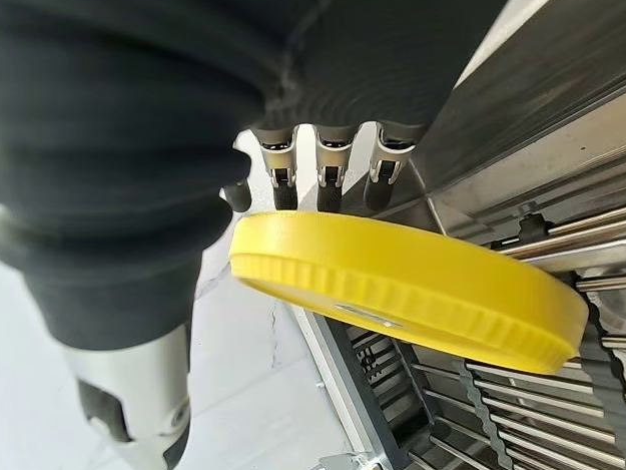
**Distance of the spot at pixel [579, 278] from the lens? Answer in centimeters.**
16 centimeters

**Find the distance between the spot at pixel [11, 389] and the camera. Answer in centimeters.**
36 centimeters

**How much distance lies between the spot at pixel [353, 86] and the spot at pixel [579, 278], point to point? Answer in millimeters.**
156 millimeters

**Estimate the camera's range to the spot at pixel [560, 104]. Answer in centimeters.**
18 centimeters

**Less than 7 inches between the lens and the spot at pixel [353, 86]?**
Yes

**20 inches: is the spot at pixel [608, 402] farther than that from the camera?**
No

